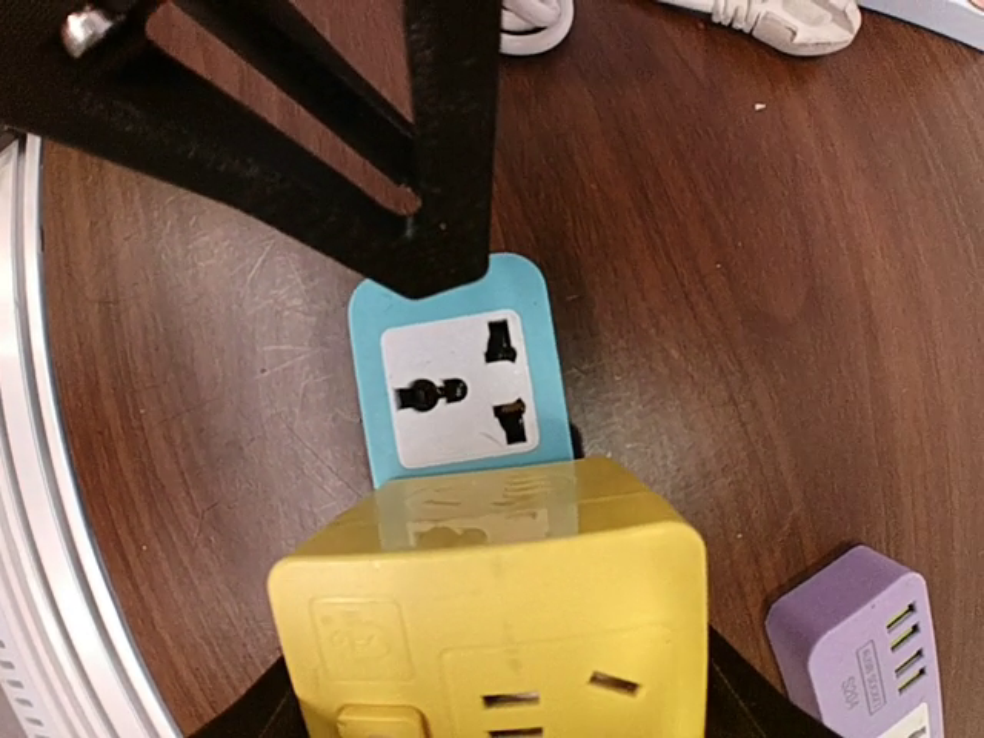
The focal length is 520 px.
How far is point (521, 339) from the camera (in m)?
0.121
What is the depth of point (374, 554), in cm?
6.2
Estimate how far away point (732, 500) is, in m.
0.150
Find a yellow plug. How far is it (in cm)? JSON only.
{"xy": [503, 603], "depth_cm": 6.0}
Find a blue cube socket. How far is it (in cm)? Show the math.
Location: (486, 329)
Opposite edges: (358, 384), (557, 353)
Size in pixels = sqrt((557 - 358)^2 + (384 - 353)^2) = 201 px
Real size ≈ 4.8 cm
Depth = focal length * real size / size in pixels = 520 * 4.8 / 201 = 12.4 cm
